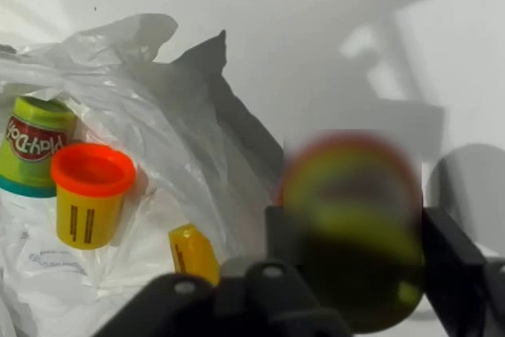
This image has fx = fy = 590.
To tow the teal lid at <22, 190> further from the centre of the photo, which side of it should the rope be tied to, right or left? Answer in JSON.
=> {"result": "left"}
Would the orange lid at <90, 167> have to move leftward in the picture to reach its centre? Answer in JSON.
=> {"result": "no"}
